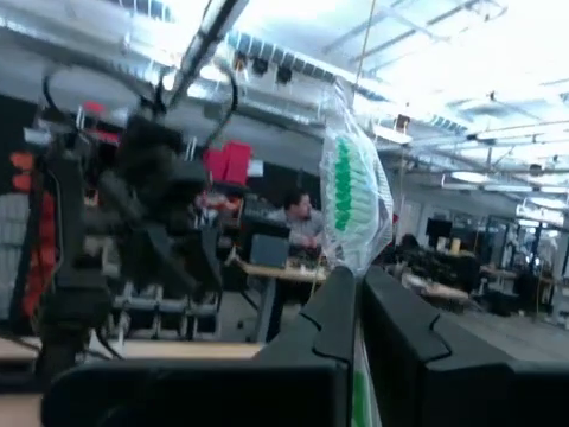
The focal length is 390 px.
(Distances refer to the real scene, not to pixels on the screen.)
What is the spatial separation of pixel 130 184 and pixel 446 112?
4.667 metres

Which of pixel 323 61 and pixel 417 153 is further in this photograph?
pixel 417 153

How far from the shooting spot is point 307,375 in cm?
3.4

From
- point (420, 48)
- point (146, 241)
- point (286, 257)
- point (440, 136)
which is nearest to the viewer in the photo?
point (146, 241)

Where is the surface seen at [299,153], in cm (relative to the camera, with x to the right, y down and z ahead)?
(21.1, -80.5, 517.3)

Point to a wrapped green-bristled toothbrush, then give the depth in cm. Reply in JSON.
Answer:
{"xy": [351, 189], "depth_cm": 11.0}

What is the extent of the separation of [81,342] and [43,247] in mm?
2050

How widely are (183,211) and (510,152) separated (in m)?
5.518

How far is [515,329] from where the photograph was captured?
4485 mm

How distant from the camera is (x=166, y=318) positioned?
2137 millimetres

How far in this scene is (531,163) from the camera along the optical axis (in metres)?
4.788

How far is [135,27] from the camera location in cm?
396.4

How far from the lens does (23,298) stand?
92.09 inches

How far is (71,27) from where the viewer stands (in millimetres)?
4020

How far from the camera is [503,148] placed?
488.4 cm

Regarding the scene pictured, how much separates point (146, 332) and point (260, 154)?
3.275 m

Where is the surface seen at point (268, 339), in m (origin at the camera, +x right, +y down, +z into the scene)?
(-0.105, 0.874, 2.666)

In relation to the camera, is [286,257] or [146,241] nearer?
[146,241]
